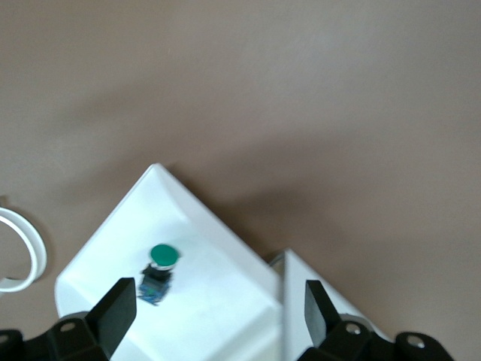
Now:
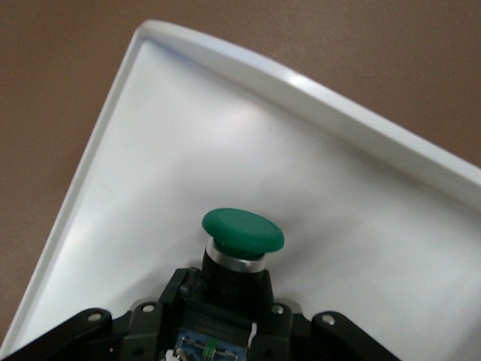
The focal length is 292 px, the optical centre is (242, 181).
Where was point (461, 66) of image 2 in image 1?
[309, 196]
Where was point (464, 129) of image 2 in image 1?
[304, 225]
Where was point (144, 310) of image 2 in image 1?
on the gripper
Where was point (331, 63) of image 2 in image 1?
[248, 175]
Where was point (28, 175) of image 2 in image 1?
[85, 181]
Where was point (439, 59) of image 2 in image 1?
[300, 190]
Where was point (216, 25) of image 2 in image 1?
[196, 140]
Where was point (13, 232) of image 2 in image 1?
[72, 206]
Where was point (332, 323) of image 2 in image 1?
on the gripper
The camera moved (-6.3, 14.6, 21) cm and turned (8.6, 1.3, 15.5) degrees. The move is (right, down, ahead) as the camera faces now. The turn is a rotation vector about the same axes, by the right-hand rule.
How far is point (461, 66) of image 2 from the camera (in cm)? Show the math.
In image 1: (309, 196)
Lens distortion: small
Without the rotation = (309, 196) rotated by (-8.6, -1.3, -15.5) degrees = (311, 222)
Parallax in y = 222 - 66 = 156 px
Pixels from centre = 222 - 181 = 41 px
Depth = (focal length · move down - pixels from centre · move ahead) / parallax = (292 · 14.6 - 41 · 21) / 156 = (4263.2 - 861) / 156 = 3402.2 / 156 = 21.8 cm
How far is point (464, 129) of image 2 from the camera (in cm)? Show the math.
In image 1: (304, 225)
Lens distortion: small
Without the rotation = (304, 225) rotated by (-8.6, -1.3, -15.5) degrees = (315, 252)
Parallax in x = 315 - 464 = -149 px
Pixels from centre = 315 - 242 = 73 px
Depth = (focal length · move right - pixels from centre · move ahead) / parallax = (292 · (-6.3) - 73 · 21) / (-149) = (-1839.6 - 1533) / (-149) = -3372.6 / (-149) = 22.6 cm
